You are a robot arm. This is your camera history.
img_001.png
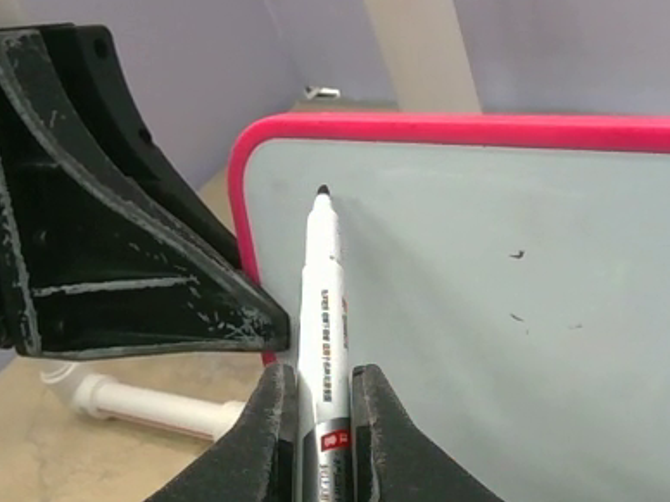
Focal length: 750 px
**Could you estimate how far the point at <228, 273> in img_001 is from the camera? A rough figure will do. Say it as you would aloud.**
twenty-three centimetres

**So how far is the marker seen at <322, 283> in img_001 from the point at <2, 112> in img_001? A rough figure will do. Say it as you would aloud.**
twelve centimetres

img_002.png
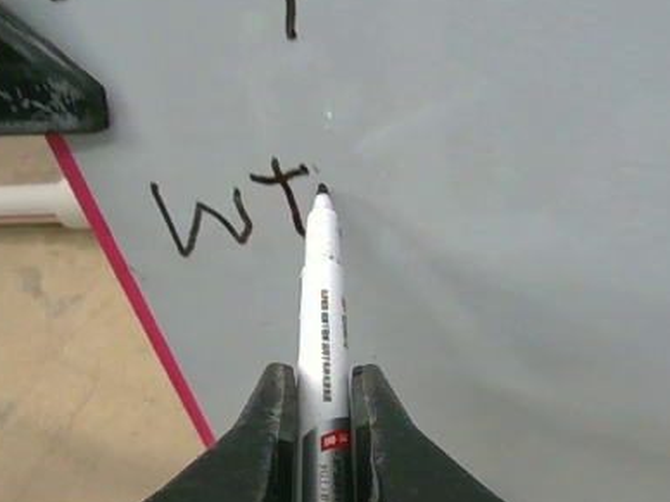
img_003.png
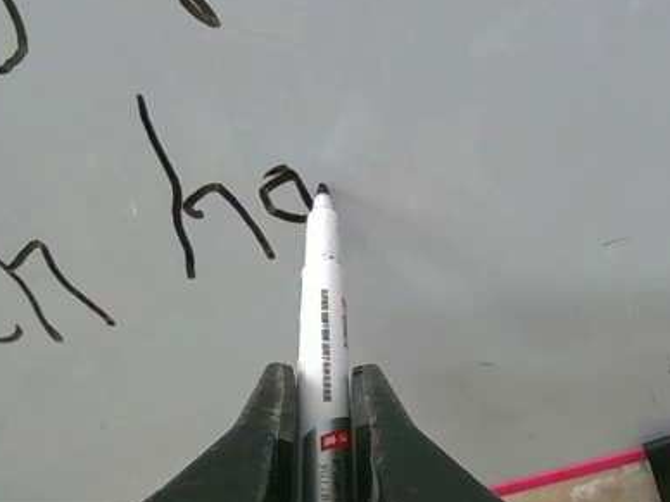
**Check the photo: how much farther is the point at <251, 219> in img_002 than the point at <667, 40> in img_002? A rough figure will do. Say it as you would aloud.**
six centimetres

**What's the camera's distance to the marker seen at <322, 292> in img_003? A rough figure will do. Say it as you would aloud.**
sixteen centimetres

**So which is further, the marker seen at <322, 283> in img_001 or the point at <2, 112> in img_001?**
the point at <2, 112> in img_001

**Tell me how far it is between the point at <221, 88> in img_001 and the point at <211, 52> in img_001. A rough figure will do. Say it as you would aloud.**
four centimetres

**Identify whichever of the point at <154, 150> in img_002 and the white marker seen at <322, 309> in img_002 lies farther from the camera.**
the point at <154, 150> in img_002

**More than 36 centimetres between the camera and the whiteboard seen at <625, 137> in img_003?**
no

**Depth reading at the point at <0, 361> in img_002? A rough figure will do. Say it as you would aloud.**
forty-five centimetres

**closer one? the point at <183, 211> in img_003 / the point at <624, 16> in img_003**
the point at <624, 16> in img_003

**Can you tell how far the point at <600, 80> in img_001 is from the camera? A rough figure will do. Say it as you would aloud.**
sixty-eight centimetres

